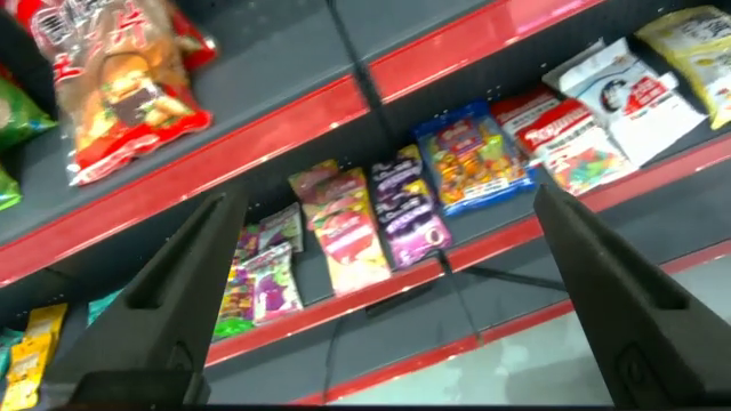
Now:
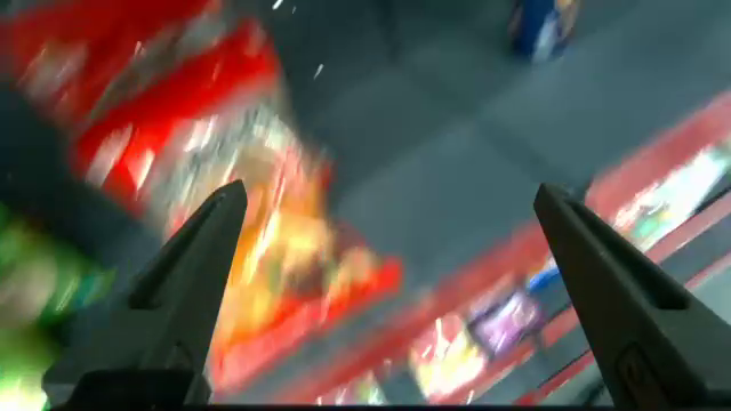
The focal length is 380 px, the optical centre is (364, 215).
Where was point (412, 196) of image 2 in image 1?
[255, 64]
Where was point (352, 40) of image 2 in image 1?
out of view
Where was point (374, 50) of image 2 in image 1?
out of view
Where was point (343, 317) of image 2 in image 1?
[162, 142]
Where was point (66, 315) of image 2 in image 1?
[33, 137]
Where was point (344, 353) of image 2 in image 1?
[153, 165]
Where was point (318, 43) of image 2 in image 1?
out of view
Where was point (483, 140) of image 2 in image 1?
[328, 21]
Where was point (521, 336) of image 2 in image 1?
[428, 250]
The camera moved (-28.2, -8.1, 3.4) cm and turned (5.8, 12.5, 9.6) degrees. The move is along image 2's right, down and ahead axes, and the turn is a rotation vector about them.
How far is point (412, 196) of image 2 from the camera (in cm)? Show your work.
In image 1: (255, 64)
Lens distortion: small
With the camera's turn undone = (255, 64) rotated by (-5.8, -12.5, -9.6) degrees = (140, 123)
Disparity in x = 140 - 412 = -272 px
Pixels from centre = 140 - 364 = -224 px
Depth = (focal length * move right - pixels from centre * move ahead) / disparity = (380 * (-28.2) - (-224) * 3.4) / (-272) = (-10716 - (-761.6)) / (-272) = -9954.4 / (-272) = 36.6 cm
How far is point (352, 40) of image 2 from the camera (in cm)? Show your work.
In image 1: out of view, so can't triangulate
Depth by eye ≈ 45.0 cm
